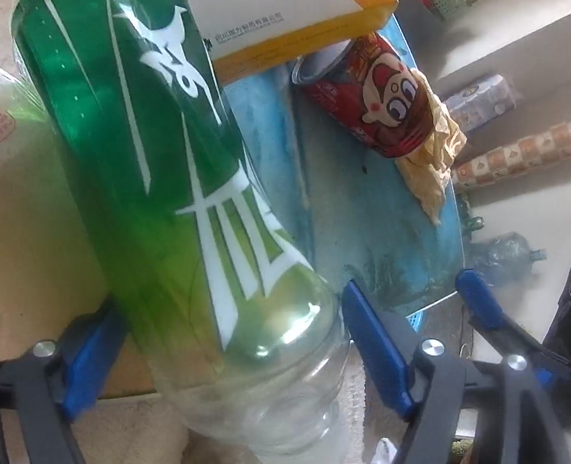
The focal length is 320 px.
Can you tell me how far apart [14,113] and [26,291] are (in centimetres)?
7.7

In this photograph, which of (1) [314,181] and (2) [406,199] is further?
(2) [406,199]

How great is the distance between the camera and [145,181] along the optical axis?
0.074 meters

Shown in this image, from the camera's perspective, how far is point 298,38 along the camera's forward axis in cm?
13.3

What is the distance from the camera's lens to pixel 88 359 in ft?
0.233

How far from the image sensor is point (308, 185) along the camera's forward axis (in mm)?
197

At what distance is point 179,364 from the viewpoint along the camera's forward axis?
3.49 inches

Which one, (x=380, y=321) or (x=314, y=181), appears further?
(x=314, y=181)

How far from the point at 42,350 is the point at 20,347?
0.045 meters

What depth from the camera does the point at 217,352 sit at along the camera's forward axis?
86mm

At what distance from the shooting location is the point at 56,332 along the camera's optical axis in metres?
0.098

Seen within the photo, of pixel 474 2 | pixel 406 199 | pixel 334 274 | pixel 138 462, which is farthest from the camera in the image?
pixel 474 2

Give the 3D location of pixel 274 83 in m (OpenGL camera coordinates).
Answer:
(-0.005, 0.096, -0.195)

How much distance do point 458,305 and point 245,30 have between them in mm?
1670

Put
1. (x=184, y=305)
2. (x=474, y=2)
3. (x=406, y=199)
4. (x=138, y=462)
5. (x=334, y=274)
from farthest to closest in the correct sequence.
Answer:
(x=474, y=2), (x=406, y=199), (x=334, y=274), (x=138, y=462), (x=184, y=305)

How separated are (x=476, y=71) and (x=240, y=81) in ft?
4.638

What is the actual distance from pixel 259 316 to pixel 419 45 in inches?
56.43

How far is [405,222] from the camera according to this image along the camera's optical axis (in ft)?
0.878

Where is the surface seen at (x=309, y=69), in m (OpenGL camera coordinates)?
(0.018, 0.105, -0.192)

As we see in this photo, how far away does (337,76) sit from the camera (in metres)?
0.176

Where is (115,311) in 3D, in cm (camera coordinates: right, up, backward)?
(-5.4, -2.7, -9.3)
